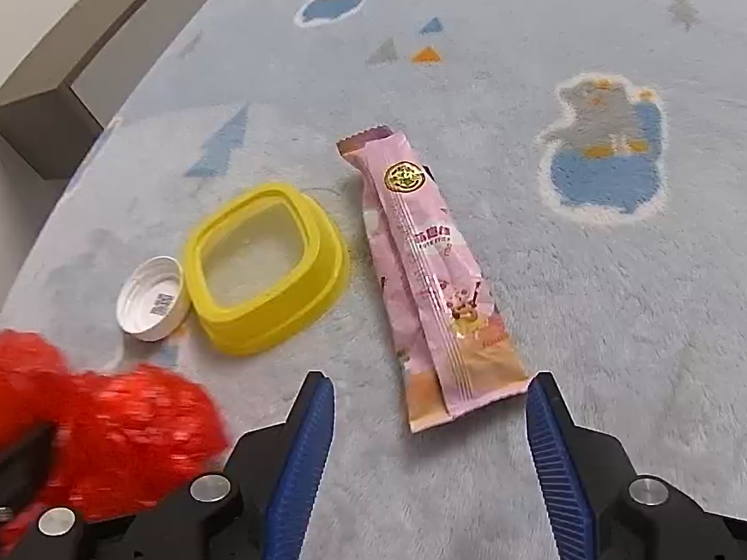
1. If the yellow lid rolls and bumps the pink snack wrapper, does the pink snack wrapper get pushed right or left as the camera sees it?
[1] right
[2] left
1
2. If the goal is to get the yellow lid nearer the photo's vertical midline, should I tap its left or right side?
[1] right
[2] left
2
